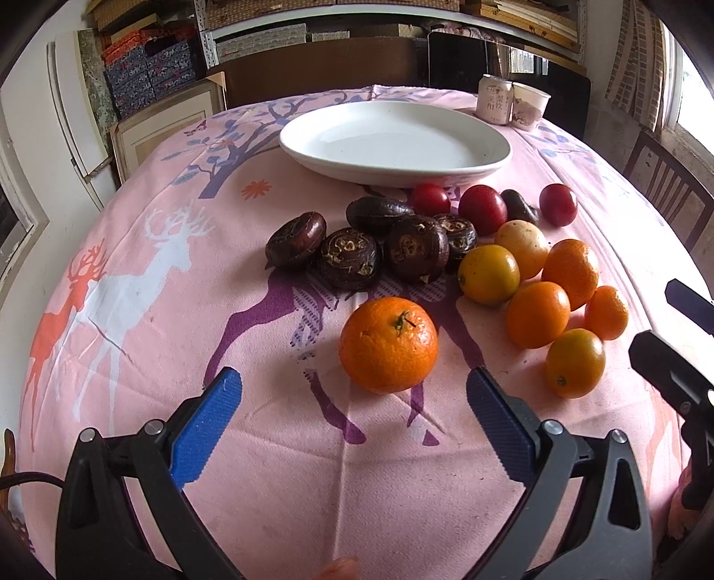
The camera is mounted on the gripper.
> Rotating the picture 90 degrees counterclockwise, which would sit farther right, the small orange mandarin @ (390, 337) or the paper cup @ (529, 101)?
the small orange mandarin
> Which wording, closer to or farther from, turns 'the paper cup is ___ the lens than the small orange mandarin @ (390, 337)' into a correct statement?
farther from
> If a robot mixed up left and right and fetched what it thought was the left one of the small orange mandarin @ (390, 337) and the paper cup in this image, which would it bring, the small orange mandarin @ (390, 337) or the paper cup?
the paper cup
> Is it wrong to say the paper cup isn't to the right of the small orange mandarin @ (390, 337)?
yes
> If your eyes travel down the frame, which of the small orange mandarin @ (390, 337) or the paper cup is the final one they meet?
the small orange mandarin
